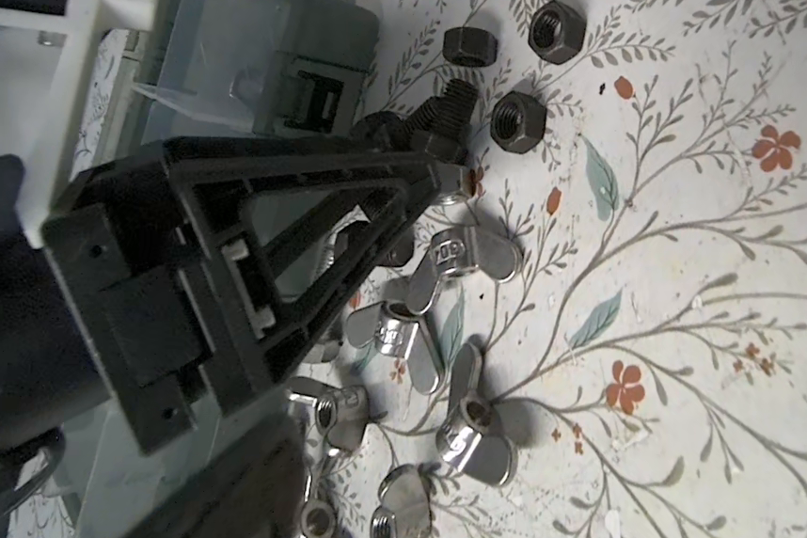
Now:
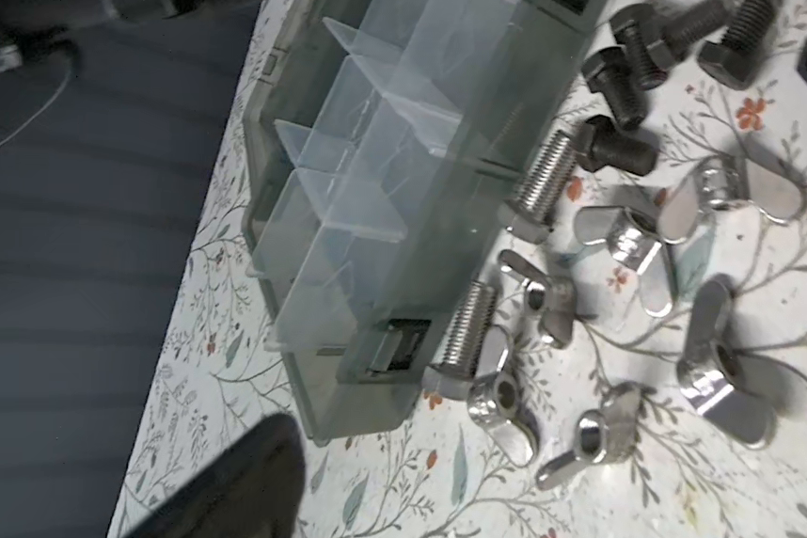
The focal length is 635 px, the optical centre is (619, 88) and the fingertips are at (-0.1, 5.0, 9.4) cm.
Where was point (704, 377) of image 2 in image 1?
[457, 436]
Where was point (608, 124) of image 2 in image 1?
[366, 227]
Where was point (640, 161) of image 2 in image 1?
[400, 253]
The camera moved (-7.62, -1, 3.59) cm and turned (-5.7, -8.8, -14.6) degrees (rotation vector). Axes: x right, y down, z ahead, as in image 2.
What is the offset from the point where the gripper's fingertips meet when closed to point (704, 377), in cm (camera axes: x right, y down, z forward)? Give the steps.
Same point in image 1: (457, 436)
Lens distortion: small
With the camera's turn undone = (457, 436) rotated by (5.7, 8.8, 14.6) degrees = (494, 313)
Parallax in x = 494 − 704 = -210 px
Pixels from centre = 494 − 619 = -125 px
Depth = (focal length × move right − pixels from centre × move ahead) / parallax = (635 × (-7.62) − (-125) × 3.59) / (-210) = (-4838.7 − (-448.75)) / (-210) = -4389.95 / (-210) = 20.9 cm
Right of the camera ≈ 2.8 cm
Down from the camera ≈ 8.9 cm
Offset = (right, down, depth) − fingertips = (2.8, 8.9, 20.9) − (-0.1, 5.0, 9.4) = (2.9, 3.9, 11.5) cm
Would the fingertips close on that exact spot? no
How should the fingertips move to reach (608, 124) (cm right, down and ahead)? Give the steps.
Same point in image 1: (366, 227)
Lens distortion: small
With the camera's turn undone = (366, 227) rotated by (5.7, 8.8, 14.6) degrees = (458, 106)
Parallax in x = 458 − 608 = -150 px
Pixels from centre = 458 − 619 = -161 px
Depth = (focal length × move right − pixels from centre × move ahead) / parallax = (635 × (-7.62) − (-161) × 3.59) / (-150) = (-4838.7 − (-577.99)) / (-150) = -4260.71 / (-150) = 28.4 cm
Right of the camera = (x − centre x) × depth / focal length = (608 − 619) × 28.4 / 635 = -0.5 cm
Down from the camera = (y − centre y) × depth / focal length = (124 − 88) × 28.4 / 635 = 1.6 cm
Offset = (right, down, depth) − fingertips = (-0.5, 1.6, 28.4) − (-0.1, 5.0, 9.4) = (-0.4, -3.4, 19.0) cm
Would the fingertips close on that exact spot? no
